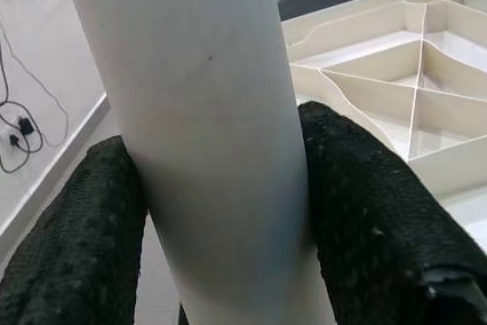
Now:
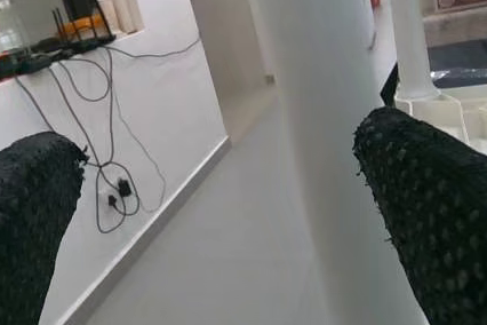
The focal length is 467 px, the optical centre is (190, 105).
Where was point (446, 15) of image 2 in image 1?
out of view
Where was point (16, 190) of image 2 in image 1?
on the gripper
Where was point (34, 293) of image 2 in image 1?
on the gripper
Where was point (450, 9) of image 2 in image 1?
out of view
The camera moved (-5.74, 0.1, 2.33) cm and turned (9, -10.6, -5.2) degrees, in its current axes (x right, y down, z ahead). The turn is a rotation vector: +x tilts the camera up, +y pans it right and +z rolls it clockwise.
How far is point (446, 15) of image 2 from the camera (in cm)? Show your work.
In image 1: out of view, so can't triangulate
Depth ~ 115.7 cm
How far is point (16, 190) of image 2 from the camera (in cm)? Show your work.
In image 1: it moves with the camera, so can't triangulate
Depth ~ 7.3 cm
